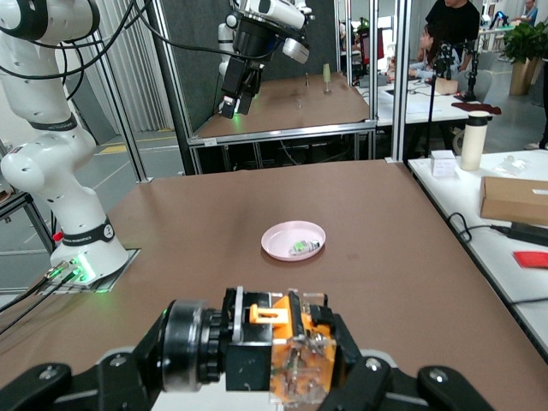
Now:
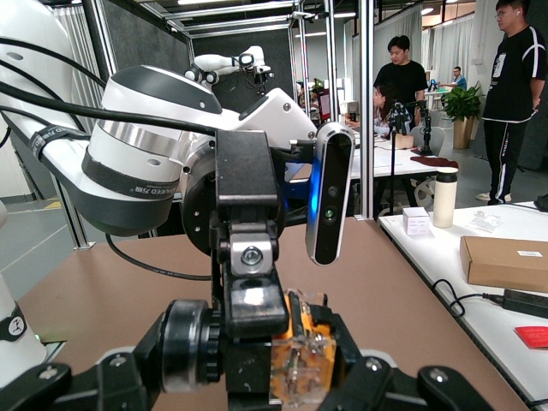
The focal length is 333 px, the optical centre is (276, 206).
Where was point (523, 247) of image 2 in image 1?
[539, 186]
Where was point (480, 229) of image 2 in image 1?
[506, 172]
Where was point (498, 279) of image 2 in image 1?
[508, 213]
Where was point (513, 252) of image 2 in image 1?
[528, 190]
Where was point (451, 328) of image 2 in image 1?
[456, 250]
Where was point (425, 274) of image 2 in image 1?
[442, 209]
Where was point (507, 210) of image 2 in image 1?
[539, 155]
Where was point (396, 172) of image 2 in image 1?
[433, 118]
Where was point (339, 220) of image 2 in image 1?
moved
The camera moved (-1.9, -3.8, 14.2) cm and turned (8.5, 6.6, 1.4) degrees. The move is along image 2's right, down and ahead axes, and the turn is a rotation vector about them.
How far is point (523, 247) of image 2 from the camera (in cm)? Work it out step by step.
Match in image 1: (539, 186)
Lens distortion: small
Corrected for the turn = (539, 186) rotated by (-8.5, -6.6, -1.4) degrees = (482, 230)
Parallax in x = 482 - 523 = -41 px
Pixels from centre = 482 - 276 = 206 px
Depth = (focal length × move right - pixels from centre × move ahead) / parallax = (333 × (-1.9) - 206 × 14.2) / (-41) = (-632.7 - 2925.2) / (-41) = -3557.9 / (-41) = 86.8 cm
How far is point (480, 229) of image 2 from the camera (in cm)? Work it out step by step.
Match in image 1: (506, 172)
Lens distortion: small
Corrected for the turn = (506, 172) rotated by (-8.5, -6.6, -1.4) degrees = (452, 217)
Parallax in x = 452 - 480 = -28 px
Pixels from centre = 452 - 276 = 176 px
Depth = (focal length × move right - pixels from centre × move ahead) / parallax = (333 × (-1.9) - 176 × 14.2) / (-28) = (-632.7 - 2499.2) / (-28) = -3131.9 / (-28) = 111.9 cm
